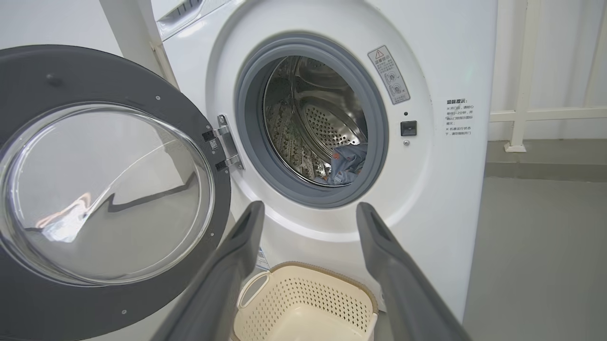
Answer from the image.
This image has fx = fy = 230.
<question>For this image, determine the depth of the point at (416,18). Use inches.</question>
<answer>10.3 in.</answer>
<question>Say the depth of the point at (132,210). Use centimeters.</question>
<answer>43.5 cm.</answer>
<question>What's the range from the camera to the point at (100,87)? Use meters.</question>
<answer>0.374 m.</answer>
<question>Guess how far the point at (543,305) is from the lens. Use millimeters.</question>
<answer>468 mm.</answer>
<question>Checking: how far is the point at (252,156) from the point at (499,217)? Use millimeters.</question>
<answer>798 mm.</answer>
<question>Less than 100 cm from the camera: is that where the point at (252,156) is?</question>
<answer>Yes.</answer>
